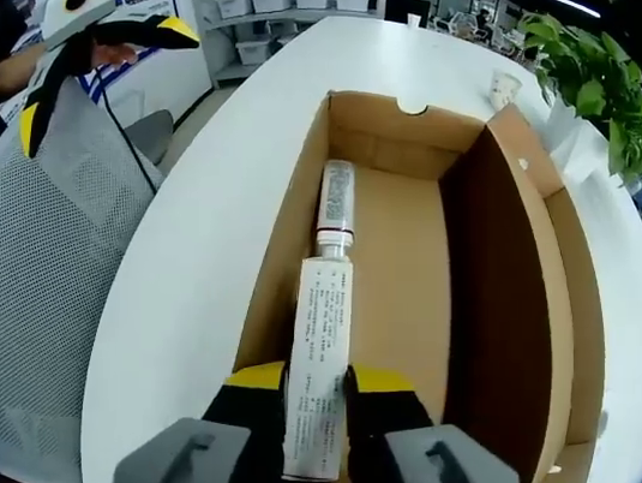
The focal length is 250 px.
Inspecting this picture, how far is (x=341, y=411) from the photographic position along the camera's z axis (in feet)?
0.305

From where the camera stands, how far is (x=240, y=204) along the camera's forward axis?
241 millimetres

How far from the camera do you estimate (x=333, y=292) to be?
120 mm

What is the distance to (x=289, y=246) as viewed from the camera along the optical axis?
0.145 metres

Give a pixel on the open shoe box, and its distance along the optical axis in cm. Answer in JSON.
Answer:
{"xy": [520, 296], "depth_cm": 12.0}

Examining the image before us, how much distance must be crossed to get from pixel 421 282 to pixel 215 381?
182 millimetres

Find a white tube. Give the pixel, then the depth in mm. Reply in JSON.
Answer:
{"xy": [336, 200], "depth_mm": 200}

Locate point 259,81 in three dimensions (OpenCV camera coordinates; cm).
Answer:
(-11.6, -30.7, 40.4)

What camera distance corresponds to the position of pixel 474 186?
0.198 metres

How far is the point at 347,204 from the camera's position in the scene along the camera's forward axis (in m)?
0.199

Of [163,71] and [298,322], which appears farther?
[163,71]

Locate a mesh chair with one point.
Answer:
(31, 284)

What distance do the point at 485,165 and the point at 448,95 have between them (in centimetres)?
32.4

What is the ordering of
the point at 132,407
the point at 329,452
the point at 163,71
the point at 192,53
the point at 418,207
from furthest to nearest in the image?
the point at 192,53 → the point at 163,71 → the point at 418,207 → the point at 132,407 → the point at 329,452

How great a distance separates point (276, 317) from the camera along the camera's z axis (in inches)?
5.29

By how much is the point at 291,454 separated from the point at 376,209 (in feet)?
0.684

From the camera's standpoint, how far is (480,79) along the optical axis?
0.492 metres

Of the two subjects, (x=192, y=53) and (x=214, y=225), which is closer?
(x=214, y=225)

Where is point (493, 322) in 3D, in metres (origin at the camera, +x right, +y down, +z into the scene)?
(0.119, 0.055, 0.139)

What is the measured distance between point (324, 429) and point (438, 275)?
0.520 feet
